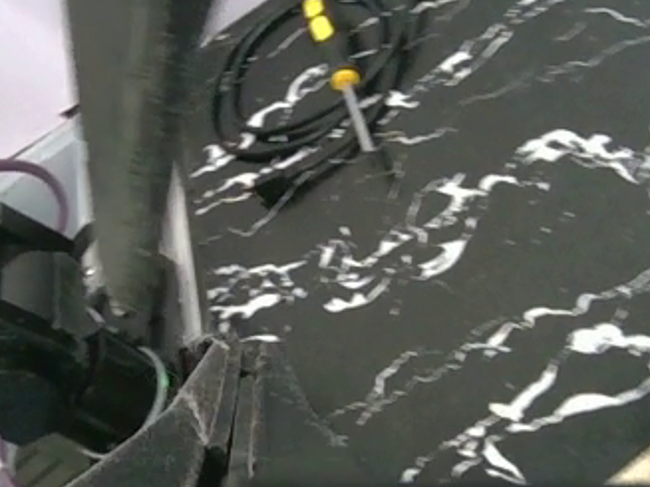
Of the point at (505, 94) and the point at (221, 32), the lower depth value goes to the point at (505, 94).
From the camera's viewpoint, the closer of the point at (523, 275) and the point at (42, 197) is the point at (523, 275).
Seen from the camera, the point at (388, 408) lies at a depth of 39.8 centimetres.
Straight-line distance, the point at (505, 94) to the point at (221, 32): 25.3 centimetres.
In this image, the depth of the point at (639, 191) is roughly 38.7 centimetres.
The distance from the camera to the point at (8, 86) is 64.0 centimetres.
A straight line from the point at (8, 86) to the point at (388, 408) would be 41.0 centimetres long.
The real-world distance between the point at (42, 197) and the point at (523, 275) is approximately 39.7 centimetres.
